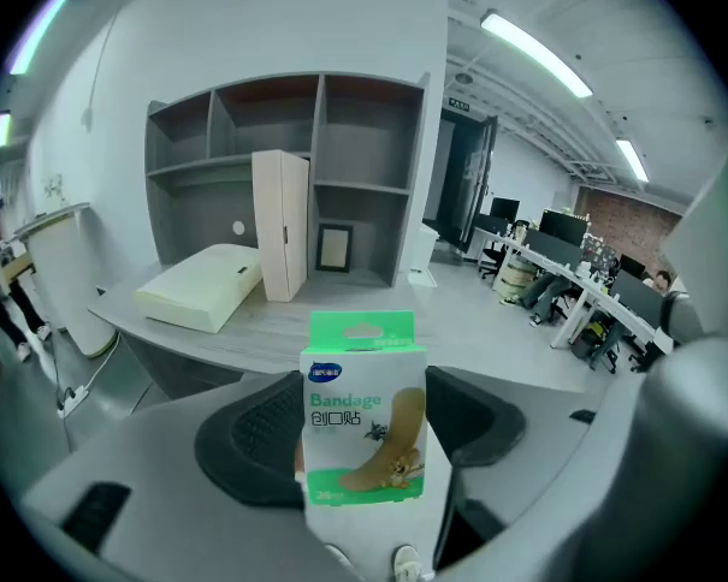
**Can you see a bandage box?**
Yes

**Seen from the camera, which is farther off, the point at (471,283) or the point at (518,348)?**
The point at (471,283)

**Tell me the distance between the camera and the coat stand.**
Not visible

